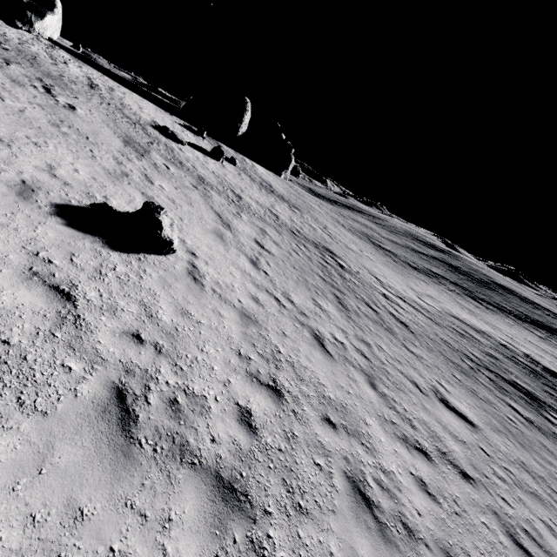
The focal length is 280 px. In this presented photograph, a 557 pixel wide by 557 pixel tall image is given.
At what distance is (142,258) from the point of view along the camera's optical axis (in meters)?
6.73

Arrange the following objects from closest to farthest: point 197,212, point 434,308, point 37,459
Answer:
point 37,459 < point 197,212 < point 434,308

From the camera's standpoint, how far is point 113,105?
18.3 metres

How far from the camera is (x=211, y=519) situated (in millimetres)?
3291

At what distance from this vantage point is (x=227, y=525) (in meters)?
3.33

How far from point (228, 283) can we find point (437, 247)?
7040 cm

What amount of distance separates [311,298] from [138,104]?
24515 millimetres

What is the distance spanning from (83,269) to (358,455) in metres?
6.43

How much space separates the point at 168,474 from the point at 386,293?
723 inches

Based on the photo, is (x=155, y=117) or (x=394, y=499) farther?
(x=155, y=117)

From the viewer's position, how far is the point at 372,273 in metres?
23.0

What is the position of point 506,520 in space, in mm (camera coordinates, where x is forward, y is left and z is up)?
(6176, -5066, -5375)

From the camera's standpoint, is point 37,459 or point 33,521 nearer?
point 33,521

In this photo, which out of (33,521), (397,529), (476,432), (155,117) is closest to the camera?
(33,521)

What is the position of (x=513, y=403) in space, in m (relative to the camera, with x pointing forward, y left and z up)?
(12.96, -10.96, -5.81)

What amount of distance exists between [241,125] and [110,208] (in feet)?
120

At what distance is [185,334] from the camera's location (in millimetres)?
5520

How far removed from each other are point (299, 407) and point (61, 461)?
12.8ft

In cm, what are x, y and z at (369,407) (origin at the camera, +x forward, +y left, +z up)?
(705, -230, -327)

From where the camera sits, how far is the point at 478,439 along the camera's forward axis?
28.1 feet

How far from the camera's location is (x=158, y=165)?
14.1m

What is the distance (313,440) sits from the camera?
5148mm
